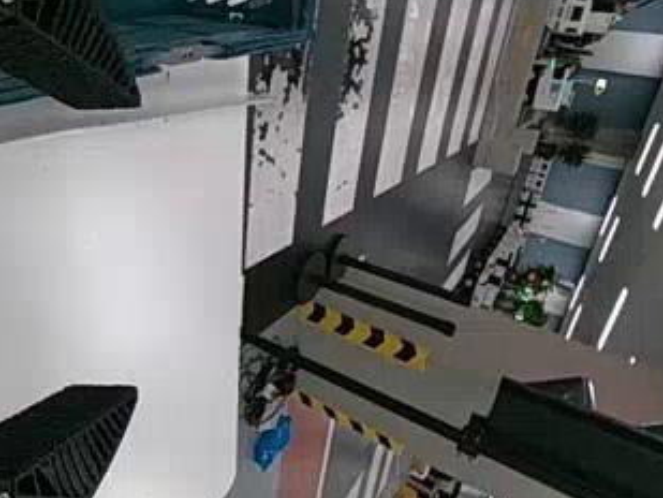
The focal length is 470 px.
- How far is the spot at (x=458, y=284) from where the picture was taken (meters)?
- That's 9.1 metres.
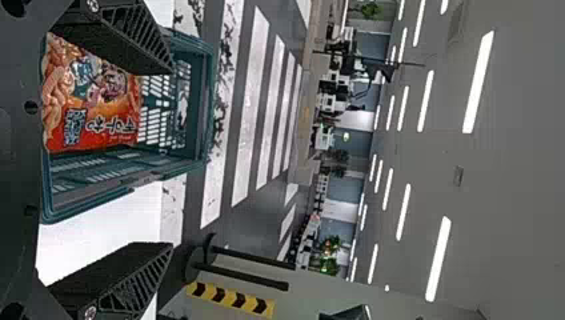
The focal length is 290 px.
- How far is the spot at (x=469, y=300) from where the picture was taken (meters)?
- That's 3.0 metres.
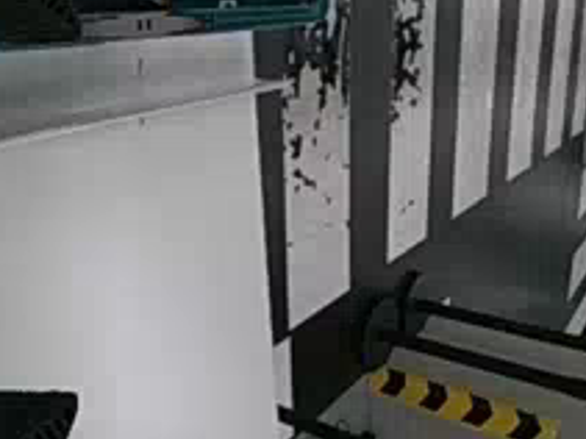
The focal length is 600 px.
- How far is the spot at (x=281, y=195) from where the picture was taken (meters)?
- That's 1.9 metres.
